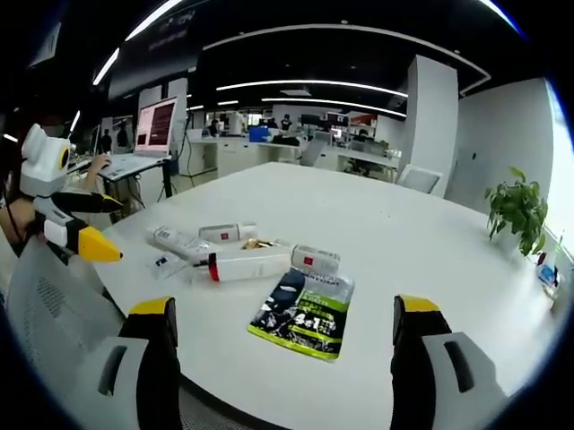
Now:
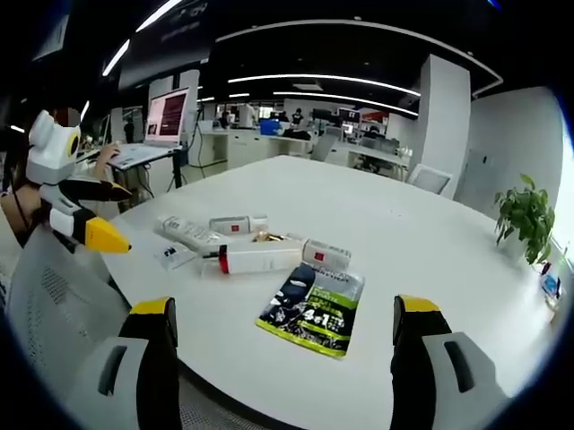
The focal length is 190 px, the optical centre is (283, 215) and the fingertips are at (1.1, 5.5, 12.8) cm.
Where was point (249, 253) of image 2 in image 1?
[239, 261]
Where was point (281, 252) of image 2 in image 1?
[270, 258]
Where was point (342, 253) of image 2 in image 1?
[331, 257]
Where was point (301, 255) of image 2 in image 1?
[290, 261]
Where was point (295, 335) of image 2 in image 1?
[286, 340]
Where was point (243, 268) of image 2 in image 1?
[232, 276]
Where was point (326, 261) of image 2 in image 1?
[315, 265]
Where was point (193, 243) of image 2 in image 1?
[183, 252]
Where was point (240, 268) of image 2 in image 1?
[230, 275]
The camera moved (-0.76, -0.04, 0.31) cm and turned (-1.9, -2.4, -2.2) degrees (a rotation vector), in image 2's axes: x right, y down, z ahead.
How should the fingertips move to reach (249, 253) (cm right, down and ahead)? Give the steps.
Same point in image 1: (239, 261)
Lens distortion: small
With the camera's turn undone = (239, 261) rotated by (1.9, 2.4, 2.2) degrees = (246, 252)
Disparity in x = 246 - 249 = -3 px, too small to triangulate
Estimated depth ~ 27.6 cm
Right of the camera ~ -5.1 cm
Down from the camera ~ 5.7 cm
From the fingertips = (right, down, depth) - fingertips = (-5.1, 5.7, 27.6) - (1.1, 5.5, 12.8) = (-6.2, 0.2, 14.8) cm
Is that point where the fingertips would close? no
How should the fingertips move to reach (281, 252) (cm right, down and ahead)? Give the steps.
Same point in image 1: (270, 258)
Lens distortion: small
With the camera's turn undone = (270, 258) rotated by (1.9, 2.4, 2.2) degrees = (277, 251)
Disparity in x = 277 - 281 = -4 px, too small to triangulate
Estimated depth ~ 28.6 cm
Right of the camera = (x - centre x) * depth / focal length = (281 - 283) * 28.6 / 190 = -0.3 cm
Down from the camera = (y - centre y) * depth / focal length = (252 - 215) * 28.6 / 190 = 5.6 cm
From the fingertips = (right, down, depth) - fingertips = (-0.3, 5.6, 28.6) - (1.1, 5.5, 12.8) = (-1.4, 0.1, 15.8) cm
Is that point where the fingertips would close? no
